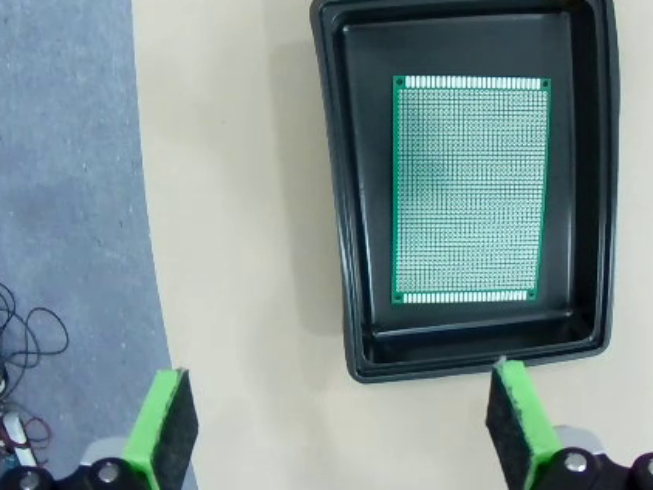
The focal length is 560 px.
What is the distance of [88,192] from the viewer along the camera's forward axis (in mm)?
1194

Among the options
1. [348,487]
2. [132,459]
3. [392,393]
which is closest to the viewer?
[132,459]

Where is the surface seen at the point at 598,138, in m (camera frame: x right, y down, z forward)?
(0.129, -0.049, 0.241)

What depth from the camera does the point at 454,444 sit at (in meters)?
0.329

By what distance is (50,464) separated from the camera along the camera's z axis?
150.1 cm

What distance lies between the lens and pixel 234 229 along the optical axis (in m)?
0.290

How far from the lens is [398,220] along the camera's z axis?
0.282 meters

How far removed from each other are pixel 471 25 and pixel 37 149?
119.2 centimetres

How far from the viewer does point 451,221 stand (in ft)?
0.921

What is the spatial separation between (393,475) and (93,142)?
3.472 ft

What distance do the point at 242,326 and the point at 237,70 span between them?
0.459ft

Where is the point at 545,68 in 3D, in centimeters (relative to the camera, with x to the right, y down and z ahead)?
(10.8, -8.6, 25.0)

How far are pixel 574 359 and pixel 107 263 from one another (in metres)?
1.168

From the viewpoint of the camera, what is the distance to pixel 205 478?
1.151 feet

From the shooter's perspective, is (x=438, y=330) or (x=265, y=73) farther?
(x=438, y=330)

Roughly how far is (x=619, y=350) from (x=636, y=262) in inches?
2.26

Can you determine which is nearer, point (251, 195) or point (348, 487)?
point (251, 195)

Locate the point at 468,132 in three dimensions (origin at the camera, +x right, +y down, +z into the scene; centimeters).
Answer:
(7.0, -5.5, 26.5)

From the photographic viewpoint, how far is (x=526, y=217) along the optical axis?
0.277 metres

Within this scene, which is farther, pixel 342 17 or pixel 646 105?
pixel 646 105

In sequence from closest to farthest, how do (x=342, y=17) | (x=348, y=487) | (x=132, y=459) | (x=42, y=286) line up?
1. (x=132, y=459)
2. (x=342, y=17)
3. (x=348, y=487)
4. (x=42, y=286)

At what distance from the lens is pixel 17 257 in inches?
49.92

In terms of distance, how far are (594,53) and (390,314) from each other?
0.170 m
